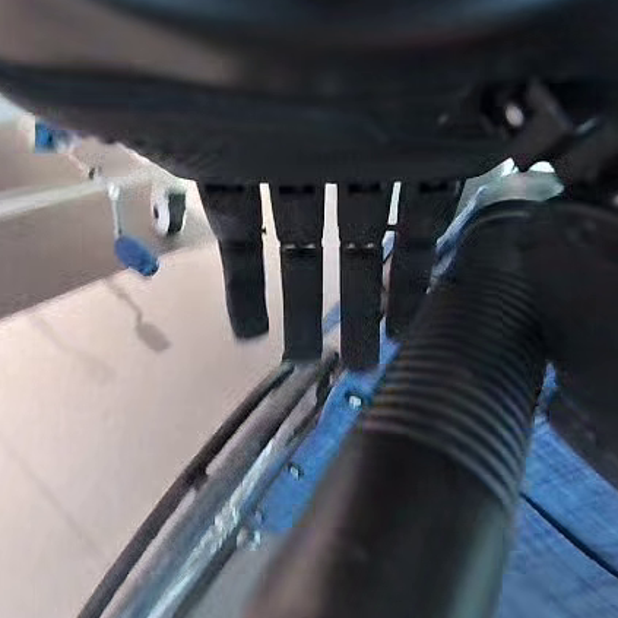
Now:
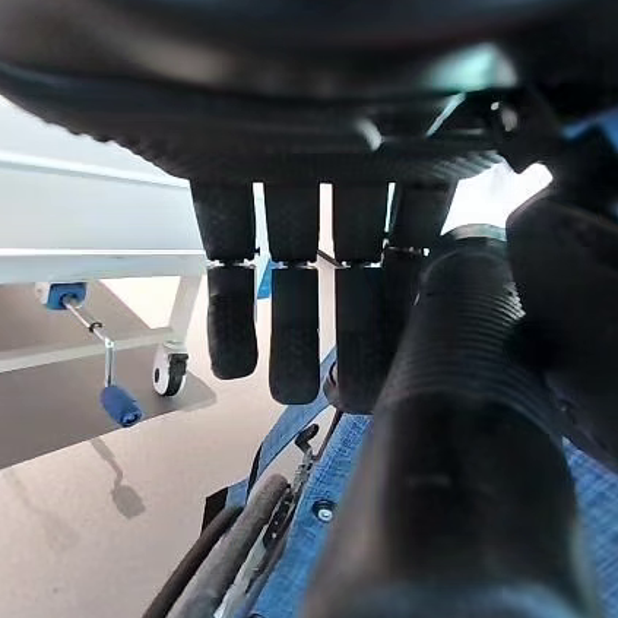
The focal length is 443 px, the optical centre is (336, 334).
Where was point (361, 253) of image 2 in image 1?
moved
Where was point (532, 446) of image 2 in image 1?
on the gripper
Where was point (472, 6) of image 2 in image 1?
on the gripper
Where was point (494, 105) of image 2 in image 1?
on the gripper
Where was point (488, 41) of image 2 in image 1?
on the gripper
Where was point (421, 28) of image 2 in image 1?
on the gripper
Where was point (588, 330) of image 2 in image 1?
on the gripper
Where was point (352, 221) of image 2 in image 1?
on the gripper
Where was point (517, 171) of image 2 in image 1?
on the gripper
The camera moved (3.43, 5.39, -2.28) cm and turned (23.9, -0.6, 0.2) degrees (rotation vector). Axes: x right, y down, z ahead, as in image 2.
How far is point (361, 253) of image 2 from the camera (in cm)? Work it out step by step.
Match in image 1: it moved, so can't triangulate
Depth: about 12.0 cm
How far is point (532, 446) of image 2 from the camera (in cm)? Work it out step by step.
Match in image 1: it moves with the camera, so can't triangulate
Depth: about 5.3 cm
